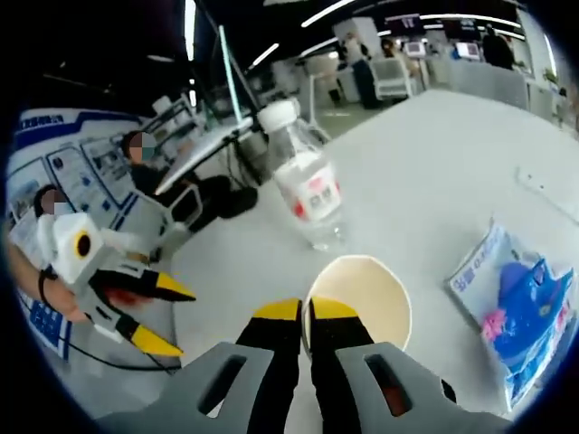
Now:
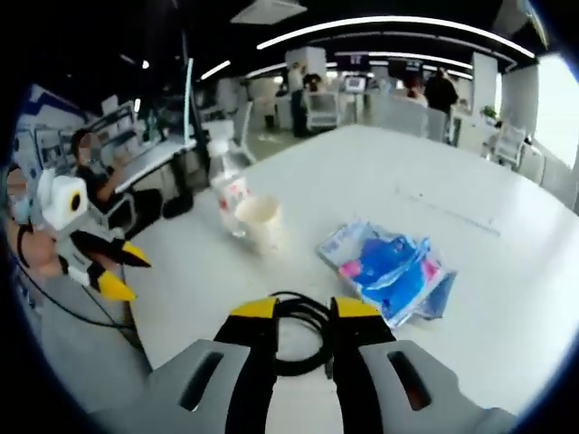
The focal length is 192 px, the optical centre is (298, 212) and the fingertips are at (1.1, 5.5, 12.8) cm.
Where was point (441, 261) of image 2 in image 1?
out of view
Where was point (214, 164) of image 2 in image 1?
[277, 146]
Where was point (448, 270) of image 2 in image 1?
out of view
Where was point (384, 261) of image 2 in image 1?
[529, 309]
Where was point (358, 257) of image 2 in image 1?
[496, 297]
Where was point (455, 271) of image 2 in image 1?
out of view
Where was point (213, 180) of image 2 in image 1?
[278, 171]
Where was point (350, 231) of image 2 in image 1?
[489, 251]
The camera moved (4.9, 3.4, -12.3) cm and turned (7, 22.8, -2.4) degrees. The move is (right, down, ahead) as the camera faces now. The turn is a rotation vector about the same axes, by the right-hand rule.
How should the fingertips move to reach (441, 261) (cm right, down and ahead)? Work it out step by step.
Same point in image 1: out of view, so can't triangulate
Estimated depth ≈ 23.8 cm
Right of the camera ≈ 22.9 cm
Down from the camera ≈ 8.0 cm
Offset = (right, down, depth) - fingertips = (22.9, 8.0, 23.8) - (1.1, 5.5, 12.8) = (21.8, 2.5, 11.0) cm
Between the fingers? no
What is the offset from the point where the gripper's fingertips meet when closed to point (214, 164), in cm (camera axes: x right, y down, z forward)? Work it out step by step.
Same point in image 1: (277, 146)
Lens distortion: too large to triangulate
Estimated depth ≈ 26.9 cm
Right of the camera ≈ -12.8 cm
Down from the camera ≈ -7.4 cm
Offset = (right, down, depth) - fingertips = (-12.8, -7.4, 26.9) - (1.1, 5.5, 12.8) = (-13.9, -12.9, 14.1) cm
Between the fingers? no
